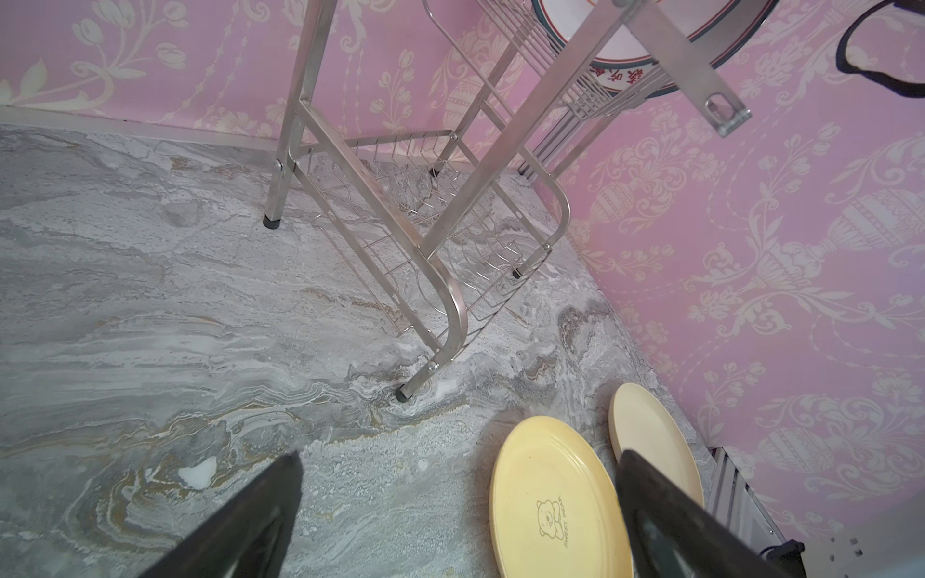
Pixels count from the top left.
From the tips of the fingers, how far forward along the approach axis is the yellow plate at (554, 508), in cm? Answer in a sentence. Along the tool axis, the yellow plate at (554, 508) sits beyond the tool tip by 16.3 centimeters.
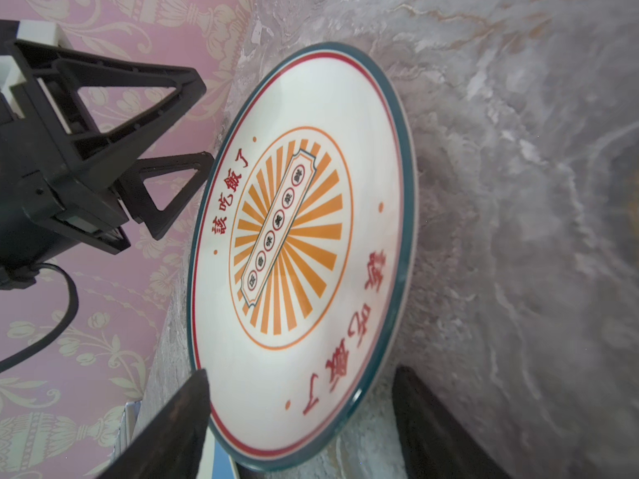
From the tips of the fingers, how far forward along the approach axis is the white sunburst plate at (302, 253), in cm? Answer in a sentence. Along the tool axis, the white sunburst plate at (302, 253) sits beyond the tool tip by 6.6 centimeters.
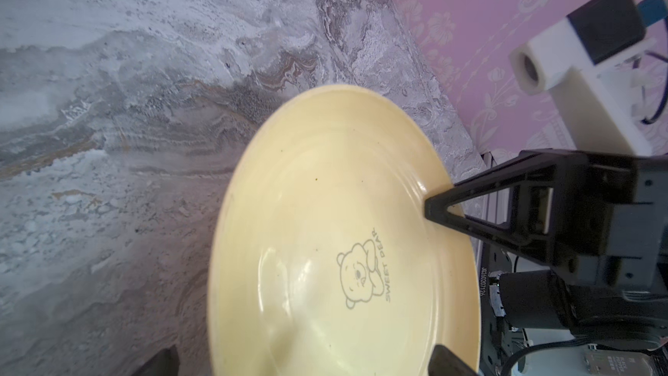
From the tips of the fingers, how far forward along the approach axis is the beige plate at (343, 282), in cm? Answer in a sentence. Along the tool axis, the beige plate at (343, 282) sits beyond the tool tip by 5.8 centimeters.
